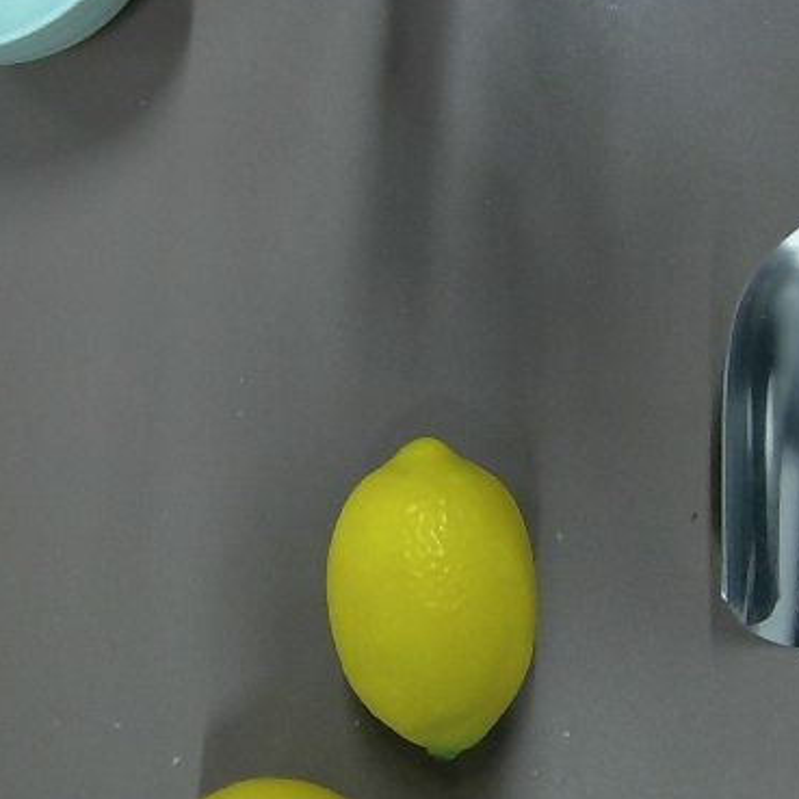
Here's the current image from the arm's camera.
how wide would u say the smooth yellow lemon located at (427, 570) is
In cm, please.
6.2 centimeters.

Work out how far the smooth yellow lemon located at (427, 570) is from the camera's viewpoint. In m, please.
0.284 meters.

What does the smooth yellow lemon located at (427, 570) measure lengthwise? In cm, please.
9.1 centimeters.

